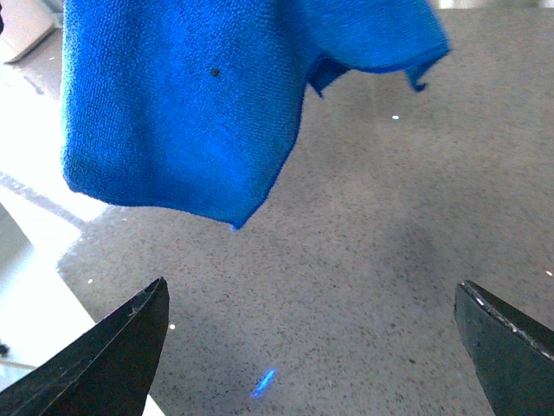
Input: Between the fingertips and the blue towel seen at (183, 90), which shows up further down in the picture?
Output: In the picture, the fingertips appear further down.
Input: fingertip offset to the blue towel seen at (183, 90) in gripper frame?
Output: To get to the blue towel: 6.1 cm to the left, 3.2 cm up and 12.7 cm forward.
